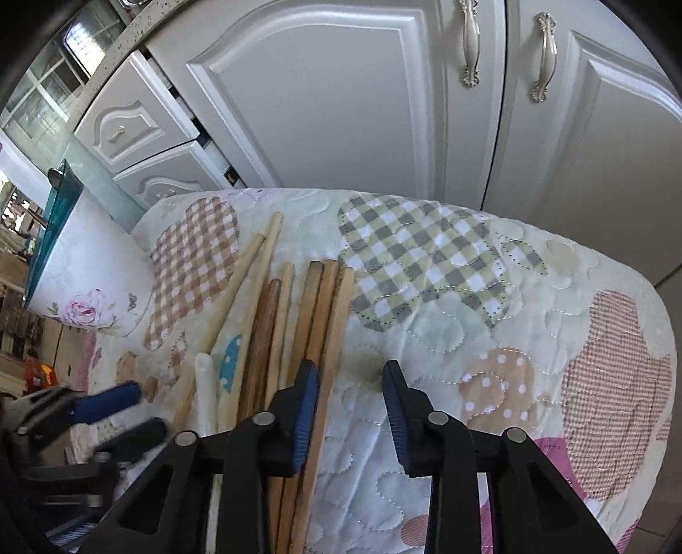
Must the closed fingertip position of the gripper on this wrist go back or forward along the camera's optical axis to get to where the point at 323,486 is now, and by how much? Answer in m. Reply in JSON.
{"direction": "back", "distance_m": 0.019}

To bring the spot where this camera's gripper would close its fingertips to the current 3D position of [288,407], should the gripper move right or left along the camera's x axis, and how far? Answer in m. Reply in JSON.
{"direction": "left", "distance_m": 0.020}

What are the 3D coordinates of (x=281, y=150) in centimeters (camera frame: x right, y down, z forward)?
(-9.9, -24.2, 35.8)

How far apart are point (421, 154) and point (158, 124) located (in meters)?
0.44

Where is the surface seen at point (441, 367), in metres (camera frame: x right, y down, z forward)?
(0.048, 0.032, 0.120)

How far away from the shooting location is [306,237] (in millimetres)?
166

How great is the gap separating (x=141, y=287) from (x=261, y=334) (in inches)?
5.63

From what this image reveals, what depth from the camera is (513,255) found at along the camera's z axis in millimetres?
128

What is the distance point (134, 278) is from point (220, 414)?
5.67 inches

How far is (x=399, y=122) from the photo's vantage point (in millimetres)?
256

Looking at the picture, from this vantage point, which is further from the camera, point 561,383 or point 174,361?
point 174,361

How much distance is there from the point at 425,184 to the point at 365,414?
0.33 m

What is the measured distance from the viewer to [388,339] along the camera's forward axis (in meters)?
0.13

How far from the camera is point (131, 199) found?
583mm

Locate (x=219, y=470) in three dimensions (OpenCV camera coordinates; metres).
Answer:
(-0.039, 0.053, 0.064)

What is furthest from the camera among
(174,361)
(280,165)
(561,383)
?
(280,165)

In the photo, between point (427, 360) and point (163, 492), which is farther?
point (427, 360)

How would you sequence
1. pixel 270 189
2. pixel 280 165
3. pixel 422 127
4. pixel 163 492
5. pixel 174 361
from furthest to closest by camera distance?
pixel 280 165, pixel 422 127, pixel 270 189, pixel 174 361, pixel 163 492

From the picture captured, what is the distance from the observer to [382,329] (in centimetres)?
13.4

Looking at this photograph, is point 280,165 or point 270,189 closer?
point 270,189

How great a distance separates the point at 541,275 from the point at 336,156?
325 millimetres

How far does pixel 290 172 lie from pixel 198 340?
35.1 centimetres

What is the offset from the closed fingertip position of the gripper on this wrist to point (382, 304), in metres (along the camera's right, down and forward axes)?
(0.019, -0.035, 0.009)

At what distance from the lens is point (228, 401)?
139 millimetres

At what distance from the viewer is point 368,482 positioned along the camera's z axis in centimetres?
10.7

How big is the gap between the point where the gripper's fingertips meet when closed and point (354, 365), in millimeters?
7

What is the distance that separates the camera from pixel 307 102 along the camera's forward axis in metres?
0.26
